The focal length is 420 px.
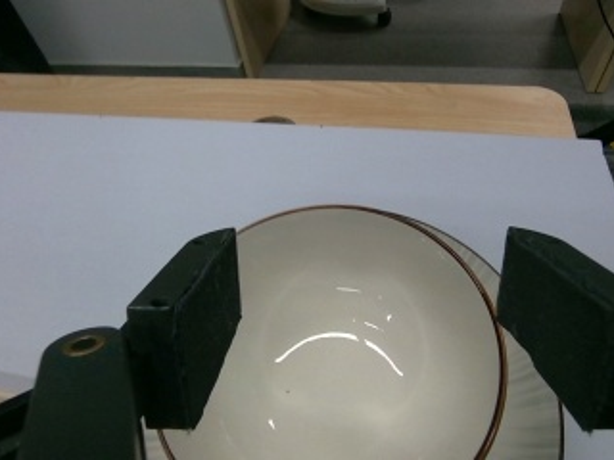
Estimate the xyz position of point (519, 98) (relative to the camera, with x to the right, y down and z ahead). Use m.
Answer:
(0.183, -0.114, 0.347)

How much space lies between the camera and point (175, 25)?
1.36m

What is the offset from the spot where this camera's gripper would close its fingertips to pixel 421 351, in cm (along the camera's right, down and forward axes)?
(3.4, 4.7, 6.8)

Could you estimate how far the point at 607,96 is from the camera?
1.18 meters

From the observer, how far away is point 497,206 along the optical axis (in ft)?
0.82

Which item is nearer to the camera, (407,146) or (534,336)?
(534,336)

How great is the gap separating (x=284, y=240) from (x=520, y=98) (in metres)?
0.28

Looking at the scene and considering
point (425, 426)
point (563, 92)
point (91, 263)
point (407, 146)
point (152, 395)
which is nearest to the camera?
point (152, 395)

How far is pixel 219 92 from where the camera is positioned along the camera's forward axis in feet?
1.36

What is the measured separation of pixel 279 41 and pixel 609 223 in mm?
1625

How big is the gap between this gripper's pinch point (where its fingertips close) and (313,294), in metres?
0.09

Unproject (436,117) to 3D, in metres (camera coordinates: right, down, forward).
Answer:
(0.110, -0.095, 0.346)

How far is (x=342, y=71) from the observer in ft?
4.75

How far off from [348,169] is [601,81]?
1.29 metres

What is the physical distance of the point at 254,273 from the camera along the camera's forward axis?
180mm

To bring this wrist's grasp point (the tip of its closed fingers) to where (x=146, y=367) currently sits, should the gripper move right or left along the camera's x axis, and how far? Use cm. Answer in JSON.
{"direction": "left", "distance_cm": 4.2}

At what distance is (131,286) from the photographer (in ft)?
0.82

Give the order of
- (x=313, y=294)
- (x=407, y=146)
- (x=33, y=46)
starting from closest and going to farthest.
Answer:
(x=313, y=294), (x=407, y=146), (x=33, y=46)

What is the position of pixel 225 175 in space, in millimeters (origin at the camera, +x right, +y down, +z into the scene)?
(-58, -39, 304)

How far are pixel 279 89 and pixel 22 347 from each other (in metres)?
0.29

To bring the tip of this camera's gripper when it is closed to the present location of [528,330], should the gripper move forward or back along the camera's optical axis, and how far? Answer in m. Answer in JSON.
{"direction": "back", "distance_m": 0.025}

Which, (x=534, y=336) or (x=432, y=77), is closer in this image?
(x=534, y=336)

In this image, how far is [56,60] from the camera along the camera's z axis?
1536 mm

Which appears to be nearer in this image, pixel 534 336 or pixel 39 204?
pixel 534 336

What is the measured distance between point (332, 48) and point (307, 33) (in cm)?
17.0

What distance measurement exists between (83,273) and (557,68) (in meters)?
1.51

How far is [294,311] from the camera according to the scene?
19.8cm
